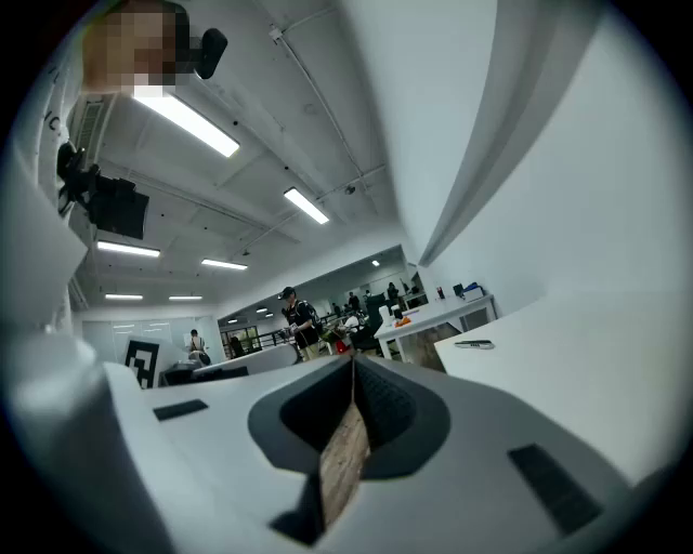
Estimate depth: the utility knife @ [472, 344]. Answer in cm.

46.7 centimeters

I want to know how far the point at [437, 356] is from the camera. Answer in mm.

1959 millimeters

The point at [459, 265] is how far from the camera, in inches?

62.2 inches

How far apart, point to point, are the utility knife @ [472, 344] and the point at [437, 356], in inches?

75.1 inches

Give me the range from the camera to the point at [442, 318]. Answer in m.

1.165 meters

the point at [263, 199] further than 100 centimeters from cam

Yes

